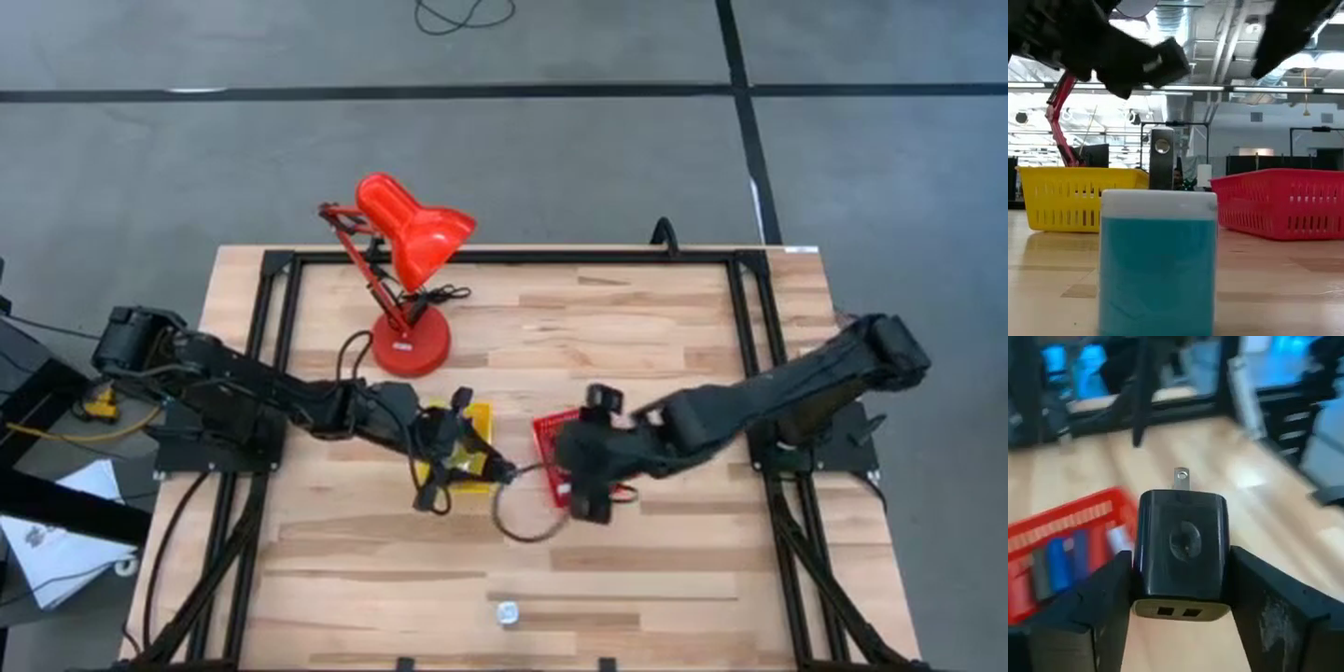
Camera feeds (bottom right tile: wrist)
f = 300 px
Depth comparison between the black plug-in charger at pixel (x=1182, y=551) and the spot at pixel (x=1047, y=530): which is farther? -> The spot at pixel (x=1047, y=530)
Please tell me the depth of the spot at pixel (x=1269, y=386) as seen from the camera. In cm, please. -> 67.3 cm
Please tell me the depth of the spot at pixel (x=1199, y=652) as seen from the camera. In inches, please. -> 9.4 in
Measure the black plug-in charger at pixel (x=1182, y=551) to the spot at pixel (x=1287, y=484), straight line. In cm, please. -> 36.7 cm
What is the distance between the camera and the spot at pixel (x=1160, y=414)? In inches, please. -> 22.4 in
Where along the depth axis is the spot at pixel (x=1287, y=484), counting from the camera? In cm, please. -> 42.8 cm
